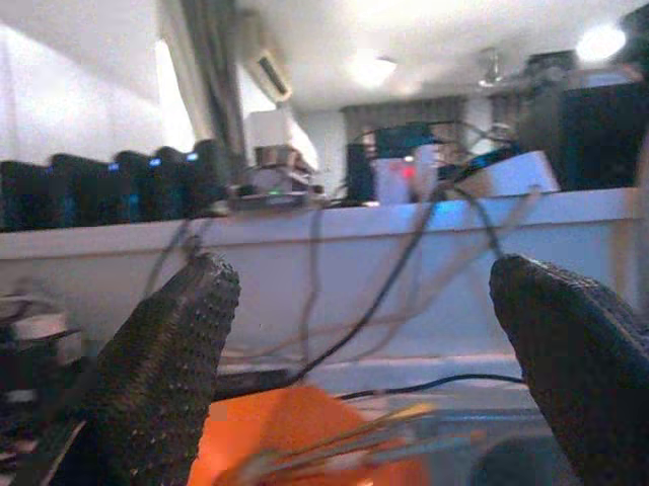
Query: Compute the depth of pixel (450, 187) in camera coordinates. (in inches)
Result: Depth: 20.1 in.
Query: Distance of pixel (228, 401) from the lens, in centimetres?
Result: That's 39.8 cm.
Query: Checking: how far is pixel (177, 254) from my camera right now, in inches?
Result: About 21.1 in from the camera.
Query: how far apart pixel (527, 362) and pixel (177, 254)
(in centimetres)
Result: Around 51.1 cm, point to point.
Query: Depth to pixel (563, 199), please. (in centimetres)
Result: I'd estimate 47.7 cm.
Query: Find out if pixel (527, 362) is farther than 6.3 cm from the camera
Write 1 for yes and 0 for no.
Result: 1
